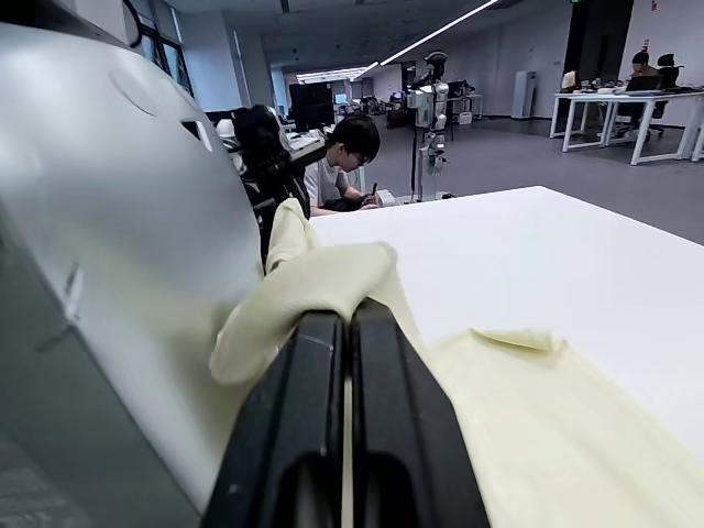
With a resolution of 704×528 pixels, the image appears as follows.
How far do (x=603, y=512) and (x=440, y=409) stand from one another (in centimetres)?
26.5

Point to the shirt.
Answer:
(320, 282)

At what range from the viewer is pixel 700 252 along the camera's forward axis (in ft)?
1.614

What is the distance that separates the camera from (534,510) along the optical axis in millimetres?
236

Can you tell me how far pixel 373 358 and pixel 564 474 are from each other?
27.6cm

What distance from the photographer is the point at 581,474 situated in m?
0.252

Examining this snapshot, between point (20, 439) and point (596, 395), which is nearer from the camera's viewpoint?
point (20, 439)

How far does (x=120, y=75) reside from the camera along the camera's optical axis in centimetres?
15.7

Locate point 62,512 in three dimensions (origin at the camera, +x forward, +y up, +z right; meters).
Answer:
(0.119, -0.083, -0.105)

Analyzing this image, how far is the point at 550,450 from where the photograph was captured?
10.70 inches

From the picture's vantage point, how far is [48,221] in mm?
96

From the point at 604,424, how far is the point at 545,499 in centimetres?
9.5

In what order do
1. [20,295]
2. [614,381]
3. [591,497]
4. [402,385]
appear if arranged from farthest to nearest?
[614,381]
[591,497]
[20,295]
[402,385]

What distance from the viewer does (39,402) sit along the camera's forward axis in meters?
0.097

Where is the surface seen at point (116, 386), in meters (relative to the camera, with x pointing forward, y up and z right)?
(0.096, -0.029, -0.067)

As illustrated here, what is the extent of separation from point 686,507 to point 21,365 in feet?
1.202

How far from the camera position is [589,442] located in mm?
272

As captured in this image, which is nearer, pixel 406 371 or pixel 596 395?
pixel 406 371
